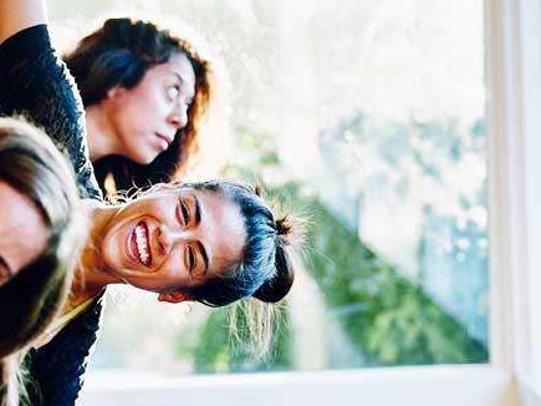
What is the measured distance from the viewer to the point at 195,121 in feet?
11.7

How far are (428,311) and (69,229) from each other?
2.67 m

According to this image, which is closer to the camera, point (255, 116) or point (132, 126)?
point (132, 126)

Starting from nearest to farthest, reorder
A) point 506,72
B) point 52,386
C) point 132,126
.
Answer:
1. point 52,386
2. point 132,126
3. point 506,72

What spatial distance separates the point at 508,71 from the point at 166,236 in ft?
6.48

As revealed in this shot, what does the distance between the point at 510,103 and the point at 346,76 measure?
53cm

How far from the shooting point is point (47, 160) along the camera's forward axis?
2.07 metres

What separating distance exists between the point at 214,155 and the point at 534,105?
1.12m

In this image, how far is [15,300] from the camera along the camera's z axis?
211cm

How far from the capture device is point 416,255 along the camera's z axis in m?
4.59

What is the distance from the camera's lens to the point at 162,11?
4467mm

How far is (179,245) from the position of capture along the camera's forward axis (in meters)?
2.69

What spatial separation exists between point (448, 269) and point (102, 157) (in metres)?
1.54

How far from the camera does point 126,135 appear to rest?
133 inches

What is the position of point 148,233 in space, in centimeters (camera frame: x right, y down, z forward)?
(-23, 6, 267)

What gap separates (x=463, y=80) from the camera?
15.0ft

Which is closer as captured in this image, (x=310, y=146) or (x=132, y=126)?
(x=132, y=126)

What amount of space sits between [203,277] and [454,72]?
6.66 ft

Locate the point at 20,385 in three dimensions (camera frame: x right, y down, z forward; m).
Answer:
(-0.43, 0.31, 2.41)

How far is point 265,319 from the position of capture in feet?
10.6

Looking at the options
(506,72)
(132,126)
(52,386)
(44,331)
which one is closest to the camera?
(44,331)

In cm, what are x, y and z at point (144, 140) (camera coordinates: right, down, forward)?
(-30, -15, 338)
